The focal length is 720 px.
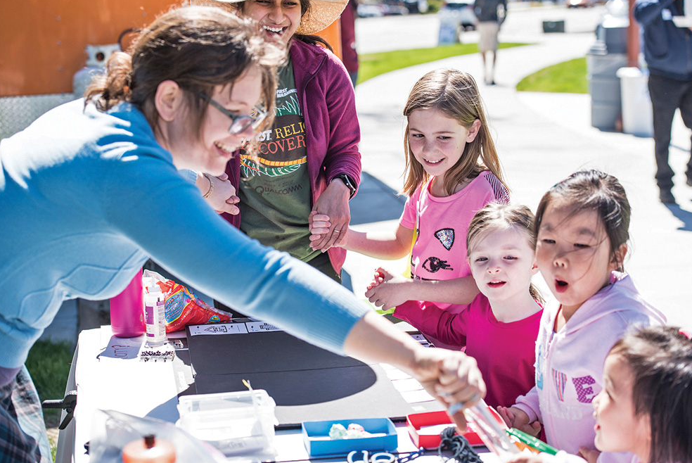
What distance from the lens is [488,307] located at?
2.19 metres

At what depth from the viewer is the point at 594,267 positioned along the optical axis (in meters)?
1.70

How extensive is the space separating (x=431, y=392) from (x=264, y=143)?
4.59ft

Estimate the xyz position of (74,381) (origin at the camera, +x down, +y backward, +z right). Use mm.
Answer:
(445, -2152, -810)

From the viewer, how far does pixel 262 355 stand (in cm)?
217

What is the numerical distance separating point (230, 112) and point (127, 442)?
65 centimetres

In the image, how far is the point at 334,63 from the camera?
2.62 meters

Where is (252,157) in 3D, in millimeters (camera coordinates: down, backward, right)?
(-257, -2529, -329)

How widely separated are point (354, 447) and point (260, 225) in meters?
1.16

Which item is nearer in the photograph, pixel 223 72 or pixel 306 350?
pixel 223 72

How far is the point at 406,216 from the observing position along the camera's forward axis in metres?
2.70

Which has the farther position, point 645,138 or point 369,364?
point 645,138

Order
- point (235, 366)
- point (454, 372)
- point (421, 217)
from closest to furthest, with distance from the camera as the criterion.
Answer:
point (454, 372)
point (235, 366)
point (421, 217)

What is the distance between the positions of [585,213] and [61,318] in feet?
12.3

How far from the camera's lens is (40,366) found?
3745mm

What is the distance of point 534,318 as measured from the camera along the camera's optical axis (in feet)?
6.81

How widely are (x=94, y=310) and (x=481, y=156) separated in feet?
9.78

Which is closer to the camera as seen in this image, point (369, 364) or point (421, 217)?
point (369, 364)

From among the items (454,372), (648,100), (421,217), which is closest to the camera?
(454,372)

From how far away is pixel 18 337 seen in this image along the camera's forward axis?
55.0 inches

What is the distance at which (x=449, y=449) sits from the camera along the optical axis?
5.43 ft

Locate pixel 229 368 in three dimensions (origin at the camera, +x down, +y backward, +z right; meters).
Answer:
(0.39, -2.05, -0.33)

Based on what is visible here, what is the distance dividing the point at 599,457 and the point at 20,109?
167 inches
